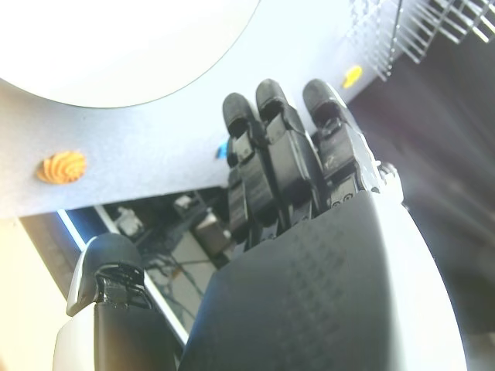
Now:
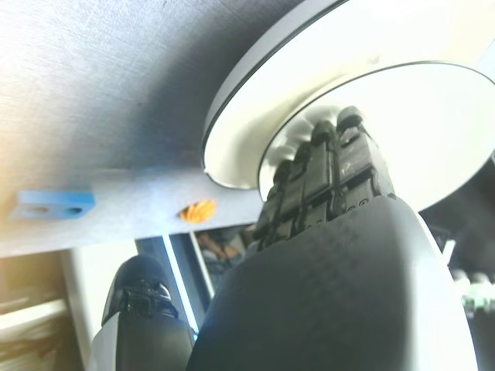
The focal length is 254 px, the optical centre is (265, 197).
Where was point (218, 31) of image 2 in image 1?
out of view
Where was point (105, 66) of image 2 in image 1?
out of view
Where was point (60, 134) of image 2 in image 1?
out of view
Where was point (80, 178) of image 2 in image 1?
out of view
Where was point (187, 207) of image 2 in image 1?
[41, 162]
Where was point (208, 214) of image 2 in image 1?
[75, 170]
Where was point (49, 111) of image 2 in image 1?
out of view
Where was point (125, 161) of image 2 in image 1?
out of view
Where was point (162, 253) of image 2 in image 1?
[68, 255]
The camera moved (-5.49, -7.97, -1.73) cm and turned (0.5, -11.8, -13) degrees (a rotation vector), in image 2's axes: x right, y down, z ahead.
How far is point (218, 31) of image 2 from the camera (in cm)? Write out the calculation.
Match in image 1: out of view, so can't triangulate
Estimated depth ≈ 10.5 cm
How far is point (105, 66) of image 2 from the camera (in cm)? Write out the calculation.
Match in image 1: out of view, so can't triangulate
Estimated depth ≈ 9.9 cm
